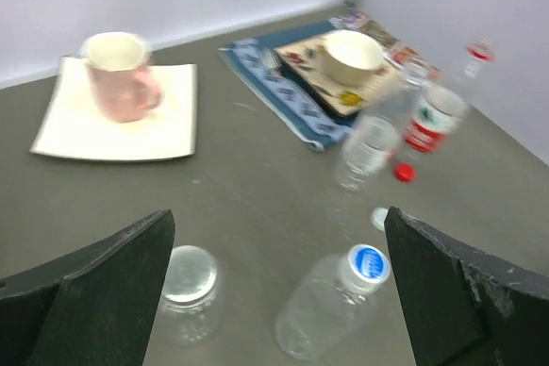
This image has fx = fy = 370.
- Is the blue cap at column 370, row 264 less than 10 inches from the gripper's fingertips?
(A) Yes (B) No
- (A)
